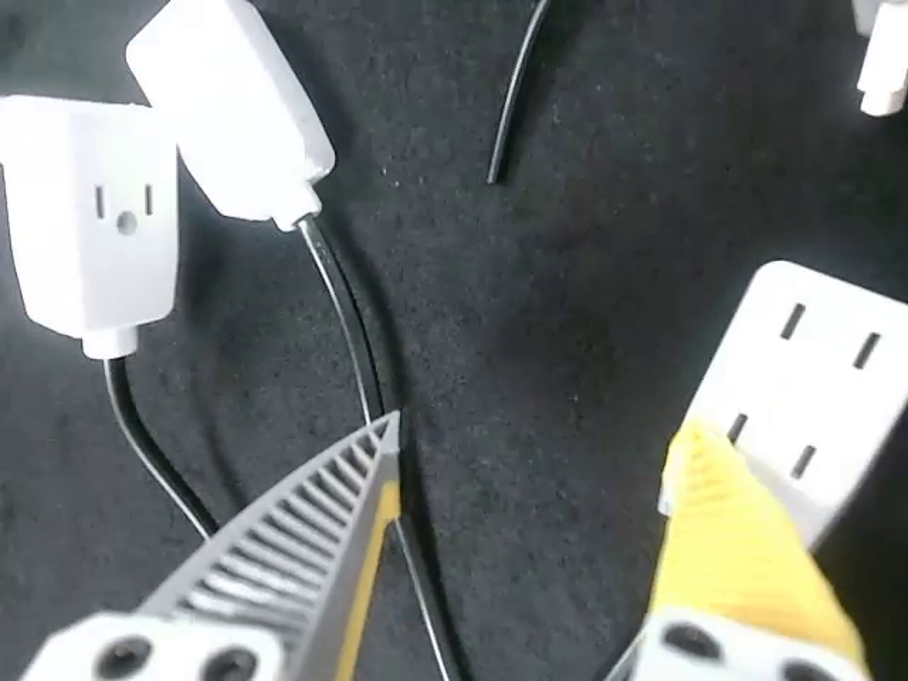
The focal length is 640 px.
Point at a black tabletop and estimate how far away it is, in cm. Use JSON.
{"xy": [596, 213], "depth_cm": 14.0}
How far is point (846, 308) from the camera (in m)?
0.118
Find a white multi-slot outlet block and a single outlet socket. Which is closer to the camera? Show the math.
White multi-slot outlet block: pixel (823, 369), depth ≈ 12.1 cm
Single outlet socket: pixel (92, 213), depth ≈ 15.7 cm
Compare the depths: 12.1 < 15.7
Closer to the camera: white multi-slot outlet block
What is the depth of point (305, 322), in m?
0.165
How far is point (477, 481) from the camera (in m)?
0.156
